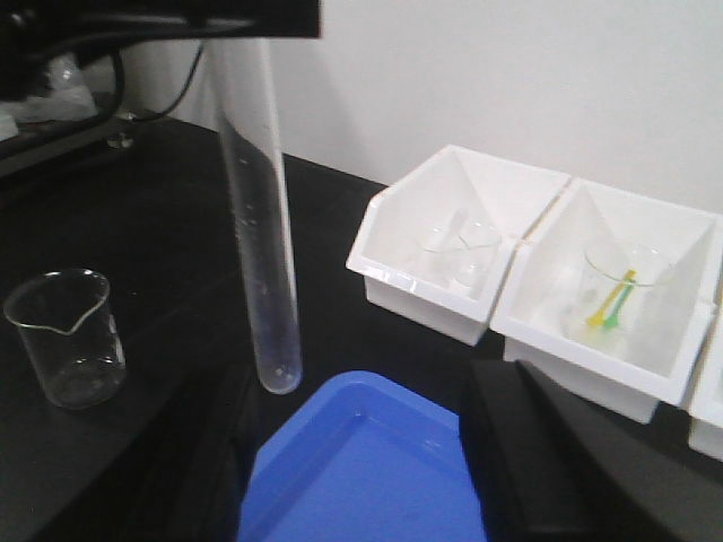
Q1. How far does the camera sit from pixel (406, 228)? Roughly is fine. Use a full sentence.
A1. Pixel (406, 228) sits 63 cm from the camera.

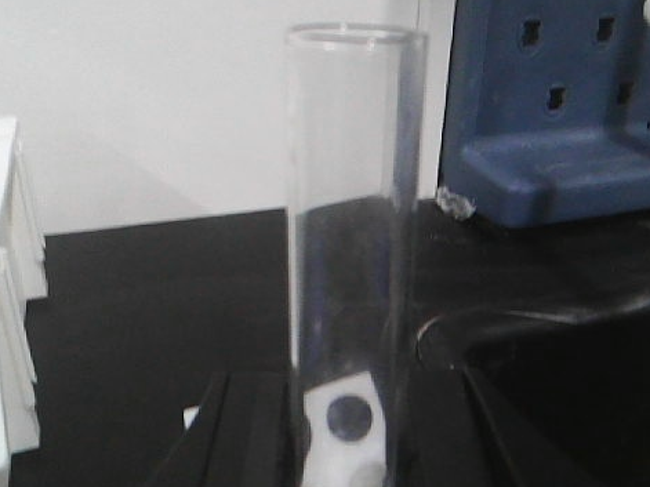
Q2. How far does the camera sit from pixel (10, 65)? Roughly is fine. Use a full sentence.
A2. Pixel (10, 65) sits 47 cm from the camera.

